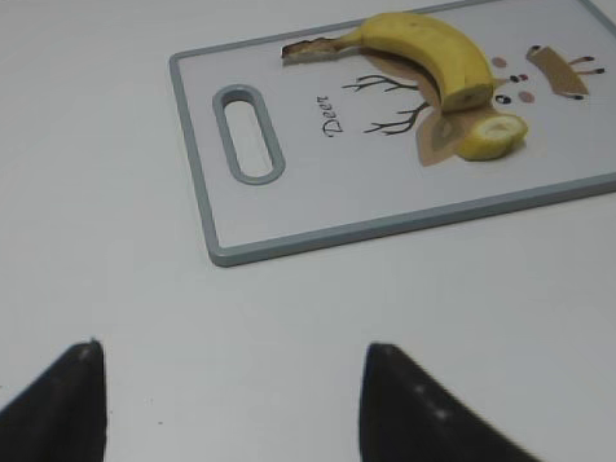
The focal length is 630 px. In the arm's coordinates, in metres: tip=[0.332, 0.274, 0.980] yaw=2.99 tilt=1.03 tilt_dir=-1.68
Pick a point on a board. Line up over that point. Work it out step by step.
Board: at (320, 234)
Where the gripper would land: below the picture
Error right in the picture ≈ 0.048 m
Error up in the picture ≈ 0.201 m
Picture right, in the arm's axes = (cos(yaw), sin(yaw)) = (cos(2.99), sin(2.99)) = (-0.989, 0.151)
Picture up, in the arm's axes = (-sin(yaw), cos(yaw)) = (-0.151, -0.989)
Move = error right * picture right + error up * picture up = 0.048 * (-0.989, 0.151) + 0.201 * (-0.151, -0.989) = (-0.078, -0.192) m
Target = tip + move = (0.332, 0.274) + (-0.078, -0.192) = (0.254, 0.082) m
Distance to move = sqrt((-0.078)^2 + (-0.192)^2) = 0.207 m
Already lined up (within 0.02 m)? 0.207 >= 0.02, so no
